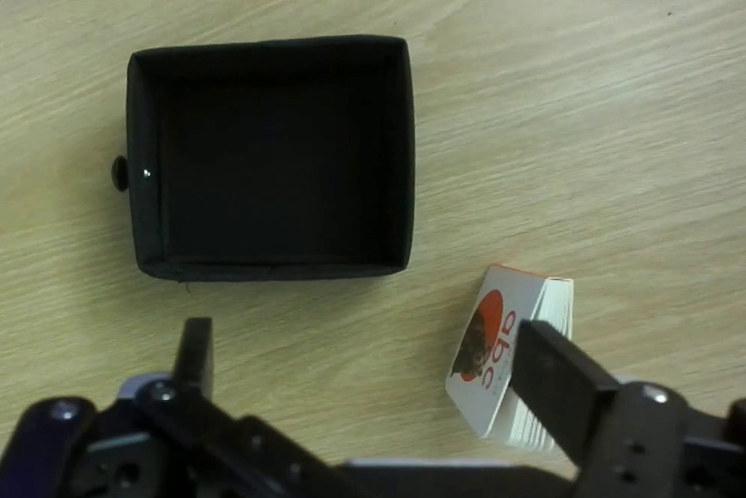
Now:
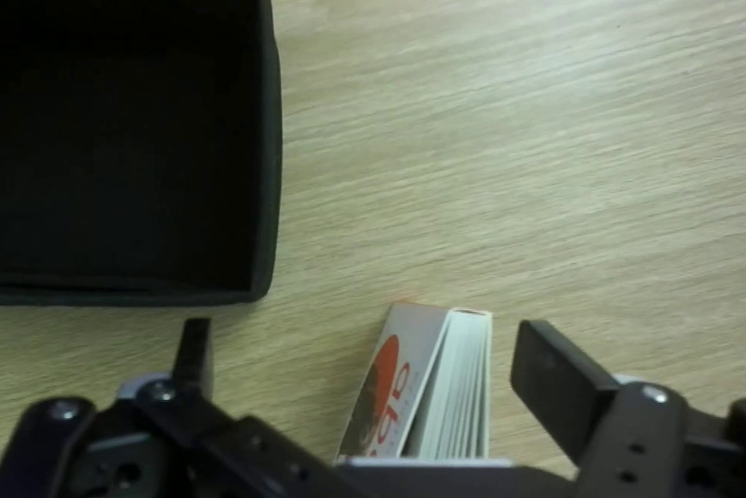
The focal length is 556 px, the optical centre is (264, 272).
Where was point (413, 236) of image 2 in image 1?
[504, 215]
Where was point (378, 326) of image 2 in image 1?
[478, 282]
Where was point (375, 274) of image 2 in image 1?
[476, 244]
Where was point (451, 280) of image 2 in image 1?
[534, 246]
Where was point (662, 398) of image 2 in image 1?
on the gripper
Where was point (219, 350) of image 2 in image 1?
[361, 303]
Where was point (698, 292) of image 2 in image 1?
[723, 249]
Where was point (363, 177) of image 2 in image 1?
[467, 173]
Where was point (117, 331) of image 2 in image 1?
[287, 292]
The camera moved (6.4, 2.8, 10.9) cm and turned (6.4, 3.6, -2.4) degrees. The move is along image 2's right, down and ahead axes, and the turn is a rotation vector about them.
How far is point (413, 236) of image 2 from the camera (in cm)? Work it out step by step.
Match in image 1: (504, 215)
Lens distortion: small
With the camera's turn undone = (504, 215) rotated by (-6.4, -3.6, 2.4) degrees = (464, 287)
Shift in x = 464 - 413 = 51 px
Pixels from centre = 464 - 264 = 200 px
Depth = (focal length × move right - pixels from centre × move ahead) / shift = (556 × 6.4 - 200 × 10.9) / 51 = (3558.4 - 2180) / 51 = 1378.4 / 51 = 27.0 cm
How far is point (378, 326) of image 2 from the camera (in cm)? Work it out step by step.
Match in image 1: (478, 282)
Lens distortion: small
With the camera's turn undone = (478, 282) rotated by (-6.4, -3.6, 2.4) degrees = (439, 352)
Shift in x = 439 - 378 = 61 px
Pixels from centre = 439 - 264 = 175 px
Depth = (focal length × move right - pixels from centre × move ahead) / shift = (556 × 6.4 - 175 × 10.9) / 61 = (3558.4 - 1907.5) / 61 = 1650.9 / 61 = 27.1 cm
